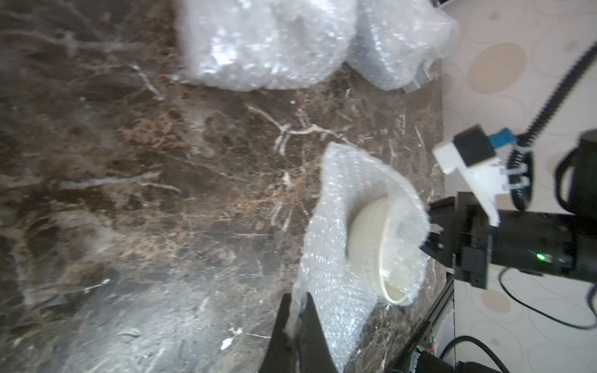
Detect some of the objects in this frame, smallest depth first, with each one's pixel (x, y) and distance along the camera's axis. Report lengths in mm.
- bubble wrapped package: [237, 45]; 105 mm
- bubble wrapped package: [393, 38]; 221 mm

